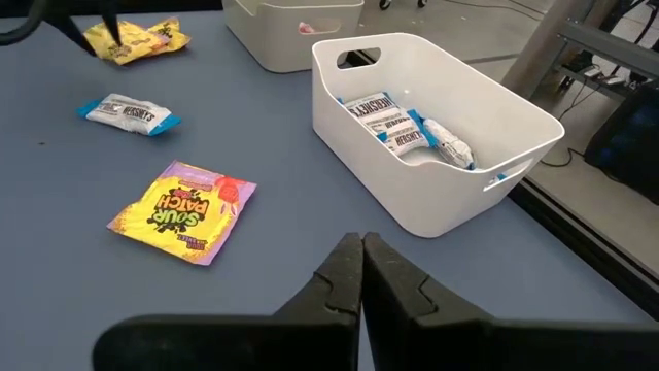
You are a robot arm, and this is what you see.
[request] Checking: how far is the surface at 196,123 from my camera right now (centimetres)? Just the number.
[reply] 32.4
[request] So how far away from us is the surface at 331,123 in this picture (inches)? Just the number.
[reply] 11.9
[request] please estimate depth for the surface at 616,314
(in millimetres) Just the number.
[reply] 242
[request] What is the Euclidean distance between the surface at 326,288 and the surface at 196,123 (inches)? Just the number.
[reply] 11.8
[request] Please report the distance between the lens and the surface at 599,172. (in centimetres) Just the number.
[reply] 188.5
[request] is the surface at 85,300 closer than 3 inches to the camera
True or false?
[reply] false
